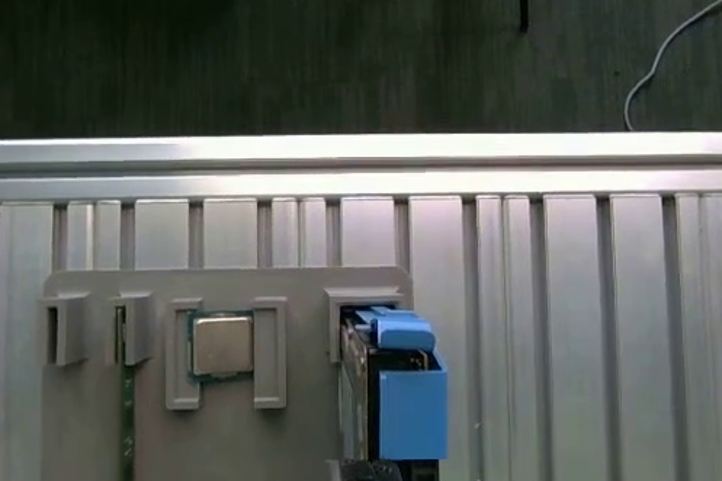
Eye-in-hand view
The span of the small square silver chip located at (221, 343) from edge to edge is 3.2 centimeters.
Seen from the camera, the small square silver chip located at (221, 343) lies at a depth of 31.0 centimeters.
